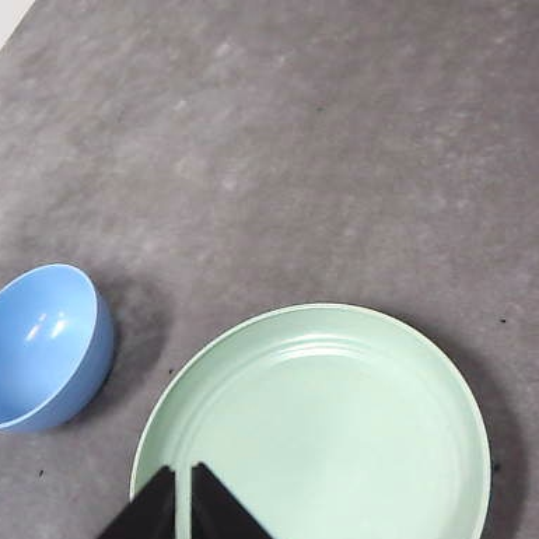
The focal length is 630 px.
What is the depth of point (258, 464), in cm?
37.3
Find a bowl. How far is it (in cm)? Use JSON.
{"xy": [34, 357], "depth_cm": 51.1}
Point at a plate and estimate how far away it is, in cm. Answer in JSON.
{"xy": [339, 423], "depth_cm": 36.2}
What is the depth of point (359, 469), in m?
0.343
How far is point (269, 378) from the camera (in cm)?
39.5
